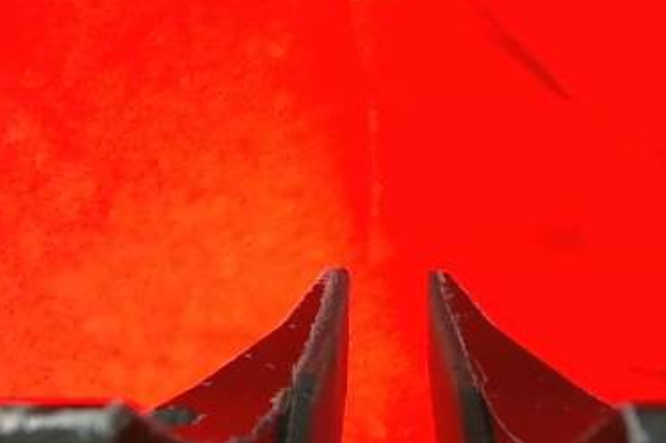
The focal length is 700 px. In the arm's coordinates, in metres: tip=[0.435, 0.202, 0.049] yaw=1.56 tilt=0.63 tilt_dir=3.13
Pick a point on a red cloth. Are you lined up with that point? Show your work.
Red cloth: pixel (173, 29)
Where the gripper would land if it went straight down: (386, 238)
Offset right in the picture ≈ -0.052 m
Offset up in the picture ≈ 0.053 m
Picture right, in the arm's axes = (cos(yaw), sin(yaw)) = (cos(1.56), sin(1.56)) = (0.011, 1.000)
Picture up, in the arm's axes = (-sin(yaw), cos(yaw)) = (-1.000, 0.011)
Move = offset right × picture right + offset up × picture up = -0.052 × (0.011, 1.000) + 0.053 × (-1.000, 0.011) = (-0.054, -0.051) m
Goal = tip + move = (0.435, 0.202) + (-0.054, -0.051) = (0.381, 0.151) m
Length of the move = √((-0.054)² + (-0.051)²) = 0.074 m
Lined up (within 0.02 m)? 0.074 ≥ 0.02, so no
